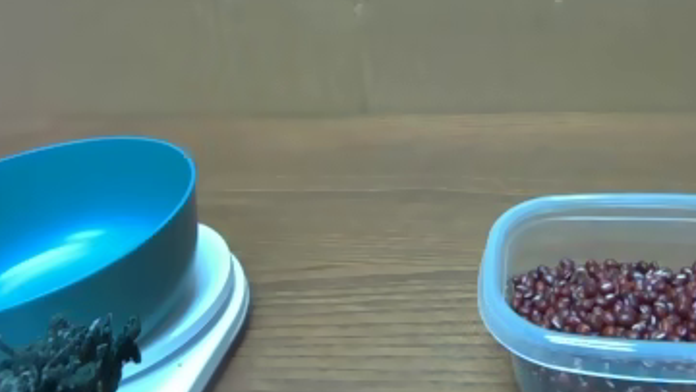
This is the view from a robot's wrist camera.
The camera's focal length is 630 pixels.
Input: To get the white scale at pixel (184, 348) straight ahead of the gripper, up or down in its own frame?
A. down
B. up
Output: A
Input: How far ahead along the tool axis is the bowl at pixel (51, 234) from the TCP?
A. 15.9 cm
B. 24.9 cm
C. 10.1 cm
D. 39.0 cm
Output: B
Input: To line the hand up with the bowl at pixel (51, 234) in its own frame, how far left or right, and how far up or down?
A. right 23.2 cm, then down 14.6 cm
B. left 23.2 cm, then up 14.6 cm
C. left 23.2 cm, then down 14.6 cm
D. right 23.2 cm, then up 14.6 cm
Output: C
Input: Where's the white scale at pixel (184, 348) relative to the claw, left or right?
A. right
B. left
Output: B
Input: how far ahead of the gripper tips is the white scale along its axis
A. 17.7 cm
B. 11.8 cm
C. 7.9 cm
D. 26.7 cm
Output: A
